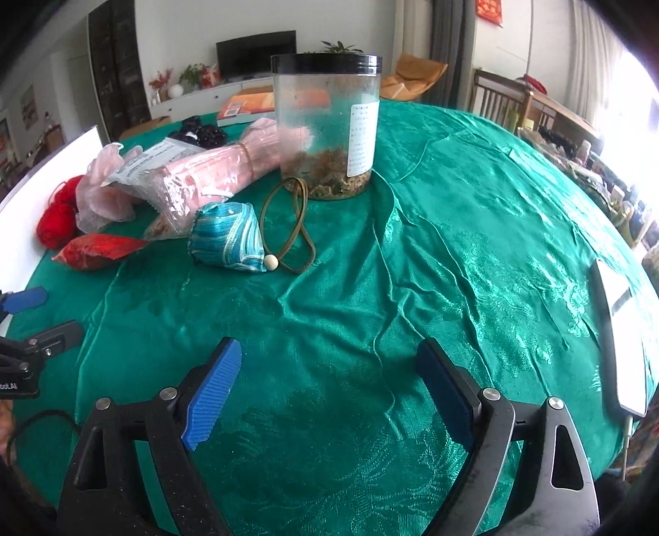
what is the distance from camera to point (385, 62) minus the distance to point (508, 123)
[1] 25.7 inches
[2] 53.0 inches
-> [1] 25.7 inches
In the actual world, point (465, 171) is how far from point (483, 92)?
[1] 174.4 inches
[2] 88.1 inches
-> [2] 88.1 inches
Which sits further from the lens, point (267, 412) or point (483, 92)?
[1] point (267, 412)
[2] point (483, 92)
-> [2] point (483, 92)
